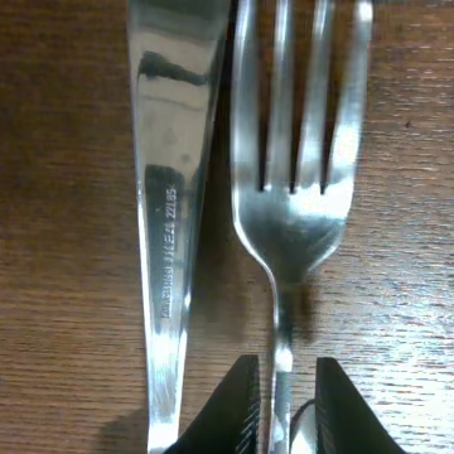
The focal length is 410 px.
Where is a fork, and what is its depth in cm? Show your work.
Location: (290, 216)
Opposite edges: (234, 221), (343, 228)
Span in the image = √((343 - 234)² + (228 - 221)²) = 109 px
Actual span ≈ 2.4 cm
Depth = focal length × actual span / span in the image = 410 × 2.4 / 109 = 9.0 cm
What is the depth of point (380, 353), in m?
0.107
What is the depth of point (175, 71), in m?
0.078
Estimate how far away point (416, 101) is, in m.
0.084
